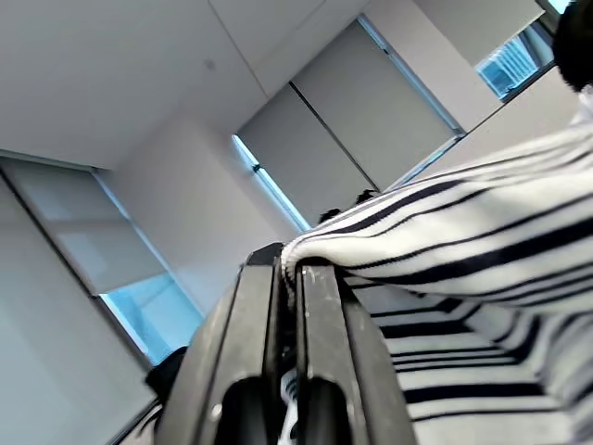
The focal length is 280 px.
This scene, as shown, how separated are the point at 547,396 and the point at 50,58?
2262 millimetres

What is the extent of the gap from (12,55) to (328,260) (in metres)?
2.141

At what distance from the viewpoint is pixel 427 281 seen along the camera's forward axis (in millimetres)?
87

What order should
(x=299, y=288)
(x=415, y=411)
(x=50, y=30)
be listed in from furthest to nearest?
(x=50, y=30)
(x=415, y=411)
(x=299, y=288)

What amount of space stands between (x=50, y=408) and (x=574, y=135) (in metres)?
2.050

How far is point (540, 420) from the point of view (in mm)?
97

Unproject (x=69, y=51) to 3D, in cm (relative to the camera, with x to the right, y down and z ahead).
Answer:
(-127.2, -103.4, 153.7)

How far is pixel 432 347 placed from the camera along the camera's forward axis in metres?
0.108

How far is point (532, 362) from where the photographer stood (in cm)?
10.1

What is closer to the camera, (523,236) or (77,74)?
(523,236)

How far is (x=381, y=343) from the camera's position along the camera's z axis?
0.201 feet

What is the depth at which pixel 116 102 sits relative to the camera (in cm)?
205.0

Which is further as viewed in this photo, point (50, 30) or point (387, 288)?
point (50, 30)

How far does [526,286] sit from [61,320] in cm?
224.7

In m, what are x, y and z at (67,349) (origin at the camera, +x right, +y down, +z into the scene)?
(-1.332, 0.651, 1.609)

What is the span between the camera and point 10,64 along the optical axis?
4.563 feet

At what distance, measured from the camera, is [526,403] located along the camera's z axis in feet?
0.326

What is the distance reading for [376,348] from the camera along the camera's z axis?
6.0 centimetres

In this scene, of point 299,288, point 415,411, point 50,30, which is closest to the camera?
point 299,288

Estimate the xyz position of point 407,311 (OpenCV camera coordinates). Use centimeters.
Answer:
(4.1, 2.8, 10.5)

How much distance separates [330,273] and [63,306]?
2.261 metres

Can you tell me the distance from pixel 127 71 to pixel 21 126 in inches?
28.95

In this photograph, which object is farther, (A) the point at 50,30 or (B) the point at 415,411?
(A) the point at 50,30
